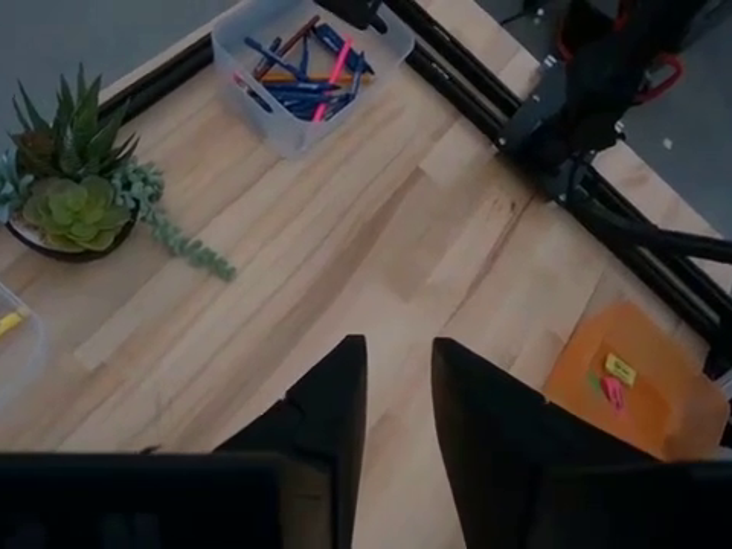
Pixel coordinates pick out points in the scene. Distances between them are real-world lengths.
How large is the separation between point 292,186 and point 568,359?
377 mm

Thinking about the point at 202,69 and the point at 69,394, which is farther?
the point at 202,69

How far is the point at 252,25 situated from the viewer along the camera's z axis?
0.560 m

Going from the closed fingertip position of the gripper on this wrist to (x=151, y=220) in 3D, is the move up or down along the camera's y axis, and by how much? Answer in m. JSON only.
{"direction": "up", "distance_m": 0.068}

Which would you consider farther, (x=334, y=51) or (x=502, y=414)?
(x=334, y=51)

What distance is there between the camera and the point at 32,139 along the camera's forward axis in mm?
360

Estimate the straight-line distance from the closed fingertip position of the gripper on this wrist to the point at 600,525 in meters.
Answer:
0.064

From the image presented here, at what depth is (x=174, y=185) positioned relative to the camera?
1.608 feet

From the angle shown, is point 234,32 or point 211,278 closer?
point 211,278

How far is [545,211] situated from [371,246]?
264 mm

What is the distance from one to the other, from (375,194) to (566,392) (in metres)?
0.318

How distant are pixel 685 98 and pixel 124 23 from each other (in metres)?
2.529

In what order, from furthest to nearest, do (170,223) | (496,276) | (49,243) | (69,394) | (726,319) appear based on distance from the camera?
(726,319)
(496,276)
(170,223)
(69,394)
(49,243)

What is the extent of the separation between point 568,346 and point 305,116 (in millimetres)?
414

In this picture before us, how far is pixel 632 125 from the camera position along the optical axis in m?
2.246

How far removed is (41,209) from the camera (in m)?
0.367

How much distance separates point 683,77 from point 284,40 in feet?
8.795

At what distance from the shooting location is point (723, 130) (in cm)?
249.8

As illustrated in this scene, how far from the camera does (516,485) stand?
64 mm

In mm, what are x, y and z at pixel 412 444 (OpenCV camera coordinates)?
(47, 173, 500)

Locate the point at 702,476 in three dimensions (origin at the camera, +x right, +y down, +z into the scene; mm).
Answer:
(24, 15, 35)

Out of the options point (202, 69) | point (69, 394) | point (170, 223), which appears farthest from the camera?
point (202, 69)

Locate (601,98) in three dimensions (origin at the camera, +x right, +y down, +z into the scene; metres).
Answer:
(0.256, -0.191, 0.538)

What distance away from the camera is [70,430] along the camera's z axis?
0.397m

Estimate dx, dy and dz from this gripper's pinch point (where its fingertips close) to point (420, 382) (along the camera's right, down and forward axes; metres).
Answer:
(0.048, 0.094, 0.414)

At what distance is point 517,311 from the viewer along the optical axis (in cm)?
59.7

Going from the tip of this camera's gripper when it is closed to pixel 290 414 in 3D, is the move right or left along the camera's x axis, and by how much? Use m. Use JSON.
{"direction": "left", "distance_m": 0.020}
